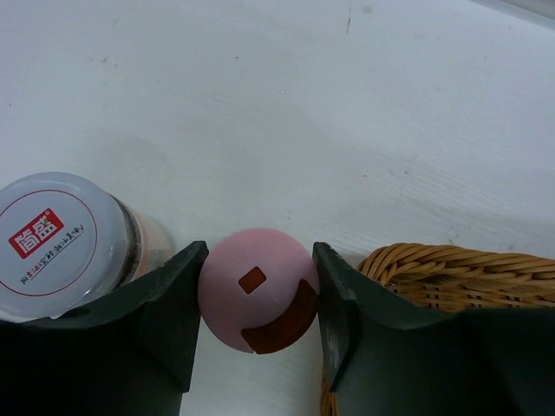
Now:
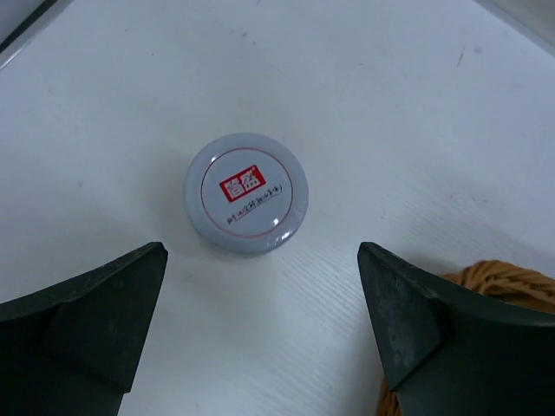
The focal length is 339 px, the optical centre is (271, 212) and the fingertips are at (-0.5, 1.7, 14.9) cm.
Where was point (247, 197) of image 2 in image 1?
[43, 248]
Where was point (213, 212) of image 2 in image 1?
[5, 276]
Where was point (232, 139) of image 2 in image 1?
[22, 185]
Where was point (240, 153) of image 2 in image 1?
[31, 199]
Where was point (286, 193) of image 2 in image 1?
[89, 232]
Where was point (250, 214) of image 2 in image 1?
[48, 266]
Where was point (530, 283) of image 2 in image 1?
[444, 261]
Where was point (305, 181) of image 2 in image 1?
[112, 213]
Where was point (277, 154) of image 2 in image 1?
[75, 191]
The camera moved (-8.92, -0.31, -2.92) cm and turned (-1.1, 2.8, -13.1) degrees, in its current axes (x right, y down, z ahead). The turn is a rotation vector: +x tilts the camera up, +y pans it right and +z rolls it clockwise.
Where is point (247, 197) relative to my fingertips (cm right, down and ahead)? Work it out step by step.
Same point in image 1: (43, 248)
Lens distortion: small
Corrected for the turn = (43, 248) rotated by (1.1, -2.8, 13.1) degrees = (17, 186)
Shift in x = 17 - 247 = -230 px
Pixels from centre = 17 - 271 = -254 px
Depth = (focal length * move right - pixels from centre * move ahead) / shift = (339 * (-8.92) - (-254) * (-2.92)) / (-230) = (-3023.88 - 741.68) / (-230) = -3765.56 / (-230) = 16.4 cm
Right of the camera = (x - centre x) * depth / focal length = (247 - 271) * 16.4 / 339 = -1.2 cm
Down from the camera = (y - centre y) * depth / focal length = (197 - 212) * 16.4 / 339 = -0.7 cm
Offset = (right, down, depth) - fingertips = (-1.2, -0.7, 16.4) - (-0.5, 1.7, 14.9) = (-0.7, -2.4, 1.5) cm
Between the fingers? no
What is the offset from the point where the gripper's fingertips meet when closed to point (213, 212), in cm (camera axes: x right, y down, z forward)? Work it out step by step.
Same point in image 1: (5, 276)
Lens distortion: small
Corrected for the turn = (5, 276) rotated by (1.1, -2.8, 13.1) degrees = (-30, 206)
Shift in x = -30 - 213 = -243 px
Pixels from centre = -30 - 271 = -301 px
Depth = (focal length * move right - pixels from centre * move ahead) / shift = (339 * (-8.92) - (-301) * (-2.92)) / (-243) = (-3023.88 - 878.92) / (-243) = -3902.8 / (-243) = 16.1 cm
Right of the camera = (x - centre x) * depth / focal length = (213 - 271) * 16.1 / 339 = -2.8 cm
Down from the camera = (y - centre y) * depth / focal length = (212 - 212) * 16.1 / 339 = 0.0 cm
Offset = (right, down, depth) - fingertips = (-2.8, 0.0, 16.1) - (-0.5, 1.7, 14.9) = (-2.3, -1.7, 1.2) cm
Between the fingers? no
